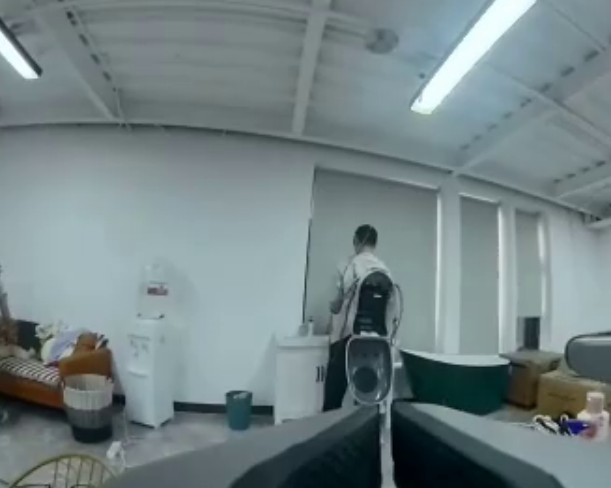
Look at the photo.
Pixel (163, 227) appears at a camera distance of 2.664m.
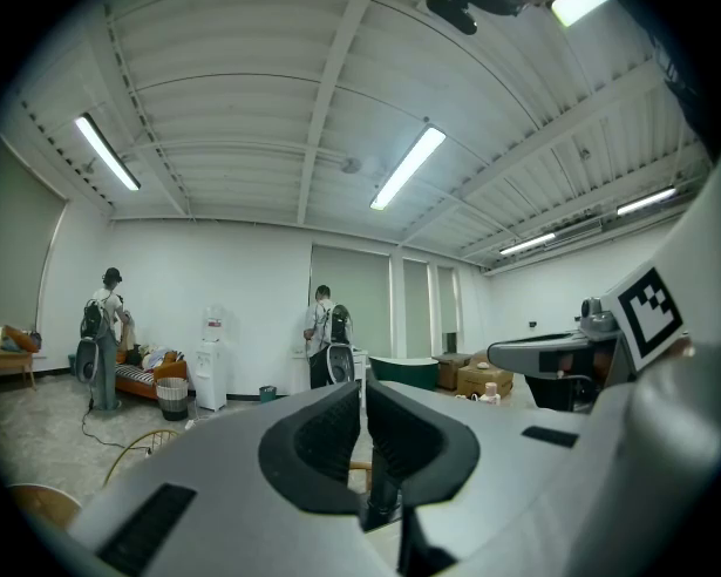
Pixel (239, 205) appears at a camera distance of 2.281m.
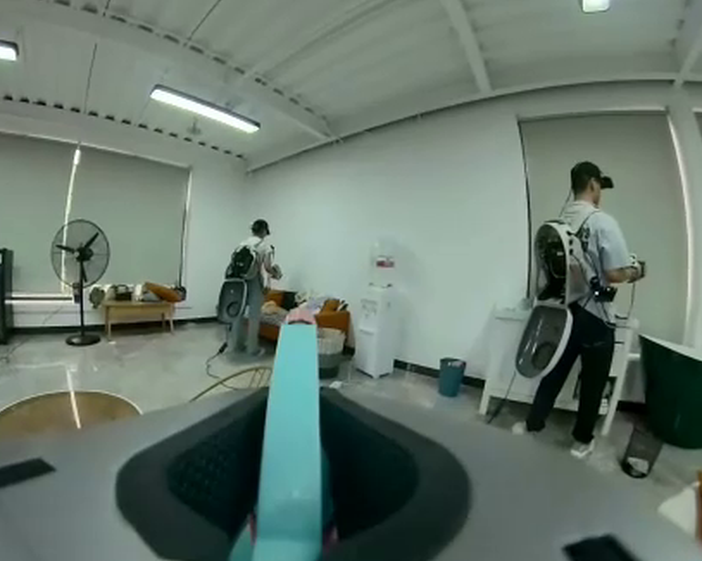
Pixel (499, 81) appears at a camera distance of 1.894m.
